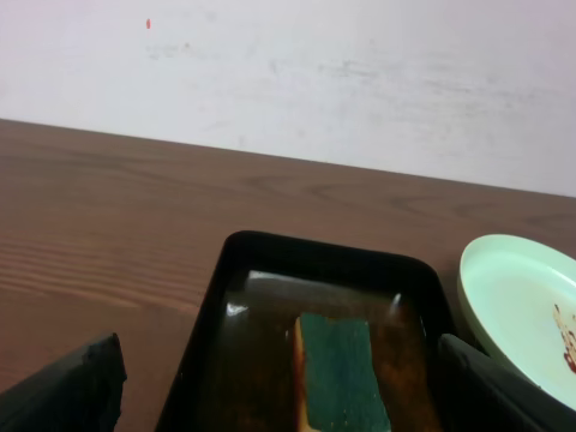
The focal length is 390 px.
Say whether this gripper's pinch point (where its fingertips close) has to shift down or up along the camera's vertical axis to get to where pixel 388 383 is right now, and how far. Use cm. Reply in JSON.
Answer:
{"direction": "down", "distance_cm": 8.7}

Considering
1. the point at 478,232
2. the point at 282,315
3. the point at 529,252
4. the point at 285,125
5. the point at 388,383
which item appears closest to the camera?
the point at 388,383

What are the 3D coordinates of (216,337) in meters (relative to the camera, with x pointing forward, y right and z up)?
(0.292, -0.054, -0.092)

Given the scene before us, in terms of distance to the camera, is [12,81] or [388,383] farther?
[12,81]

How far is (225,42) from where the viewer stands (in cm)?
52.5

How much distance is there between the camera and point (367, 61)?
21.04 inches

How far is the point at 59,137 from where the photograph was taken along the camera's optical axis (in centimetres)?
56.5

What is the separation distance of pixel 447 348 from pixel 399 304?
282 millimetres

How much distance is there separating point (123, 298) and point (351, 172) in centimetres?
39.1

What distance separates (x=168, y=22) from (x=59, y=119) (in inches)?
9.36

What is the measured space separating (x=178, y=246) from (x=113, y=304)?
0.302 feet

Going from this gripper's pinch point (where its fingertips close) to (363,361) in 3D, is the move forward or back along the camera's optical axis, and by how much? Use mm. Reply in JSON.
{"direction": "forward", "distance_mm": 165}

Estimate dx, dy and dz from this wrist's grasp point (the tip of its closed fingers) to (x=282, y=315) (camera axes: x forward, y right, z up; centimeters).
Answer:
(22.9, -0.1, -4.8)

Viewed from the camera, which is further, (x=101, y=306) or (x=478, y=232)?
(x=478, y=232)

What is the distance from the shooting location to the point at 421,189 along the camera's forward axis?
0.587m

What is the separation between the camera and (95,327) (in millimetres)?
289

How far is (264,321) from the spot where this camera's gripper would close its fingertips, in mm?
228

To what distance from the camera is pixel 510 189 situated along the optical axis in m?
0.638

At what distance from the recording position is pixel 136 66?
546mm

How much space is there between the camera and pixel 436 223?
1.646ft

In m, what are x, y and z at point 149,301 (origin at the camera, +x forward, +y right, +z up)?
(0.318, -0.115, -0.071)

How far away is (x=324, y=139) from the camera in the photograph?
1.965ft

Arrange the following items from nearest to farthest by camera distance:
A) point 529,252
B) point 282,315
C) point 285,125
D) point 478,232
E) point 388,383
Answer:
point 388,383, point 282,315, point 529,252, point 478,232, point 285,125

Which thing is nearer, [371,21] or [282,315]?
[282,315]

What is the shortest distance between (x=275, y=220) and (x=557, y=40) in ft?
1.444

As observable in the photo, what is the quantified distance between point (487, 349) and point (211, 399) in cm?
20.1

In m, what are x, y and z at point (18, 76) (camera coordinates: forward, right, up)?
(0.558, -0.398, 0.207)
